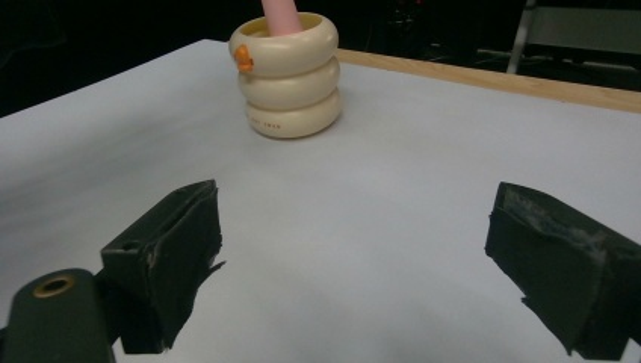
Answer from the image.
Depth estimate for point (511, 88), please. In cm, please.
approximately 40.4cm
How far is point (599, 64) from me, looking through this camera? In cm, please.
approximately 161.1cm
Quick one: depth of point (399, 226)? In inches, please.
approximately 9.1in
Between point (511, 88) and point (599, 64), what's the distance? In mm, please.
approximately 1729mm
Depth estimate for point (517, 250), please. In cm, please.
approximately 7.9cm
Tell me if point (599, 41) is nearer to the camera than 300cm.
yes
